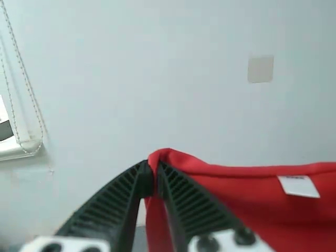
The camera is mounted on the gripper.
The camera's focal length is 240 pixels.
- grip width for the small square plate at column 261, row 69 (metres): 0.058
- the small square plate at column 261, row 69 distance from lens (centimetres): 56.0
